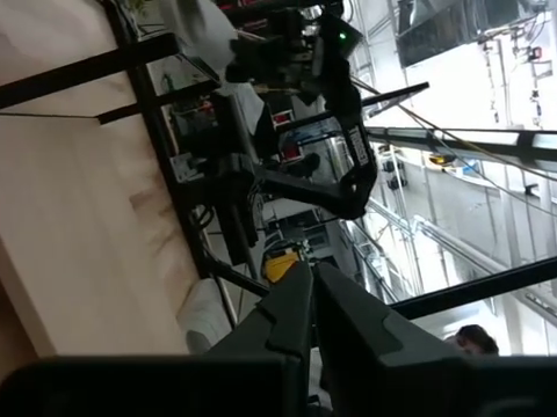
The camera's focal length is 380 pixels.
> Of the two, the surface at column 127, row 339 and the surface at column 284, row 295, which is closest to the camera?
the surface at column 284, row 295
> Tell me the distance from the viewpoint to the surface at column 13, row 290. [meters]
around 0.233 m
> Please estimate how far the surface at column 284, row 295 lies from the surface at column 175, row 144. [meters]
around 0.780 m
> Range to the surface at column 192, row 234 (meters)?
around 0.772 m
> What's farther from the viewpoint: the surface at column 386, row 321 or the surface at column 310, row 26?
the surface at column 310, row 26
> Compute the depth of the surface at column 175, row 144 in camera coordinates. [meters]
around 0.812 m
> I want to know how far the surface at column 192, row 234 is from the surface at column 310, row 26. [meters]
around 0.451 m
